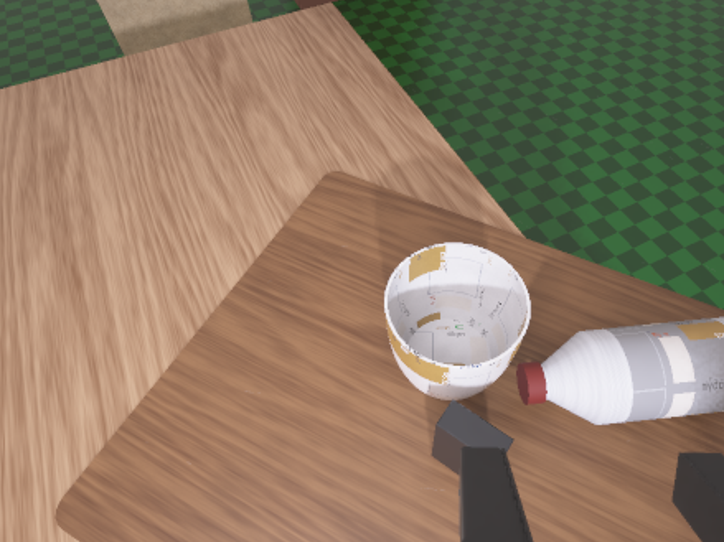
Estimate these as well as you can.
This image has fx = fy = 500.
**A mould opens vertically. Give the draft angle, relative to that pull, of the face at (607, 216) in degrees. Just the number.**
90

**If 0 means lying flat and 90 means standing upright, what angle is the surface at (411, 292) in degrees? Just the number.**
84

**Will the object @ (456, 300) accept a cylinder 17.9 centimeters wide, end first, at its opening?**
no

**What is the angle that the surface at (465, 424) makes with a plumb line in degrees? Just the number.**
90

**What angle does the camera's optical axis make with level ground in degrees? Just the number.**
56

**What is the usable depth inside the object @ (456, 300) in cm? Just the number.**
8.9

